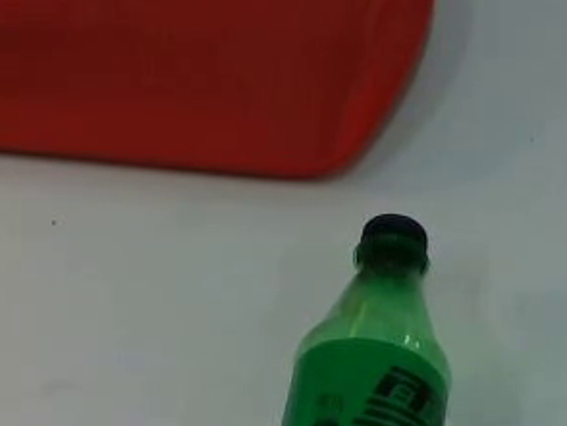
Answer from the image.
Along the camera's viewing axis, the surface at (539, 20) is 66.0 cm out.
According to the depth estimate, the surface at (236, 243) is 55.0 cm from the camera.
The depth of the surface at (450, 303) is 51.3 cm.
